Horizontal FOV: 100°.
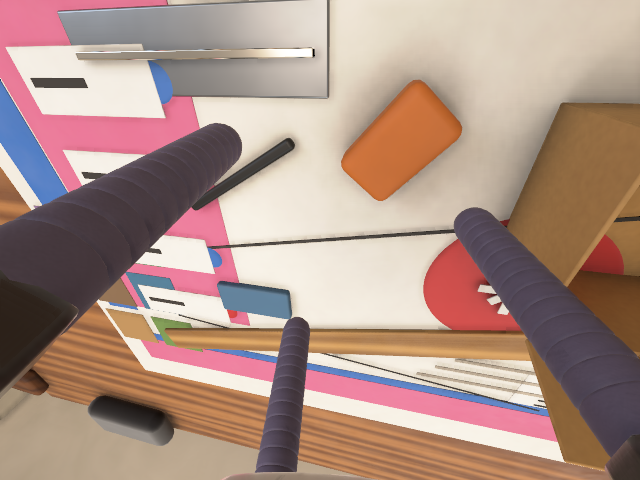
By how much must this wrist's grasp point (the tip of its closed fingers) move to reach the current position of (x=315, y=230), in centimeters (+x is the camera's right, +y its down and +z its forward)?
(-1.0, -1.0, 14.6)

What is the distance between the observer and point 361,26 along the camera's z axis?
0.600 ft

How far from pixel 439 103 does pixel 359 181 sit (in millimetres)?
74

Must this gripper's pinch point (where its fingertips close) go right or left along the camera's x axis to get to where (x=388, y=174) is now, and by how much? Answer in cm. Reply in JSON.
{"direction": "right", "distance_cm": 4.6}

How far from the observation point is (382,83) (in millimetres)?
199

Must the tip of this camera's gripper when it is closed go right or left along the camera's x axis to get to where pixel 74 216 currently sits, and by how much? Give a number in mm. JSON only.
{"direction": "left", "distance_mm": 45}

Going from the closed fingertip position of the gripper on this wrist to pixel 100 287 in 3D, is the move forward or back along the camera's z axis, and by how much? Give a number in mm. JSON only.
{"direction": "back", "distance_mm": 97}

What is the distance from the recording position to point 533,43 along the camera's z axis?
170 millimetres

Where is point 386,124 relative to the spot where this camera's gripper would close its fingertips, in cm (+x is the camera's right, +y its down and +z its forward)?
(4.0, -7.9, 4.6)

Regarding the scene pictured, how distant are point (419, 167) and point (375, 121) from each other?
4.6cm

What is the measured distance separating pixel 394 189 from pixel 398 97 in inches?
2.53

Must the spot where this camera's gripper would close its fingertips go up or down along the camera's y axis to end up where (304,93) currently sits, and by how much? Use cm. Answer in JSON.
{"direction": "up", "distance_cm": 11.3}

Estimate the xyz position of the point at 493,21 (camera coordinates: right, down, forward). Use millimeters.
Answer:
(108, -136, 168)

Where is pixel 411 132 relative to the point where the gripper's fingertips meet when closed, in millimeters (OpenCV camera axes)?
(57, -73, 45)

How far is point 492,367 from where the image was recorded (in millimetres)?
349

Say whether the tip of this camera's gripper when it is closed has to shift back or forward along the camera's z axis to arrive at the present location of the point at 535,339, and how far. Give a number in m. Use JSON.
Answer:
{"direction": "back", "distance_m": 0.067}

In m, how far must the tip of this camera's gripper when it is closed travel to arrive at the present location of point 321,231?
0.145

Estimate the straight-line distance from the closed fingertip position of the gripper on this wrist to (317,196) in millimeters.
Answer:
129

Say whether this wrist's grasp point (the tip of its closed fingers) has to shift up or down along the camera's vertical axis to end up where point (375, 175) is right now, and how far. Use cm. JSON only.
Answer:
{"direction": "up", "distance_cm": 4.9}

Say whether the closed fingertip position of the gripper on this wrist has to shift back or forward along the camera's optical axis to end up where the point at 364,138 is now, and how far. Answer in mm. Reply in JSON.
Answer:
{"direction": "forward", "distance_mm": 57}
